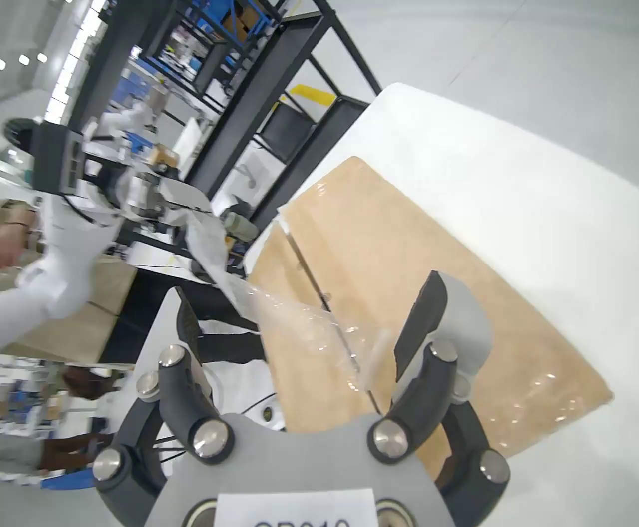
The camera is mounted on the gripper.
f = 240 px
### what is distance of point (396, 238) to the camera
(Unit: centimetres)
21.8cm.

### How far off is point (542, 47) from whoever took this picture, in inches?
33.2in.

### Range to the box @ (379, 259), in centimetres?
21.9cm.

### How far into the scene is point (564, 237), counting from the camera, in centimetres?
25.6cm.

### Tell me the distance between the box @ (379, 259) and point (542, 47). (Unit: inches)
54.1in.

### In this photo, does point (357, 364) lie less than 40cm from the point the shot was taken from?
Yes.

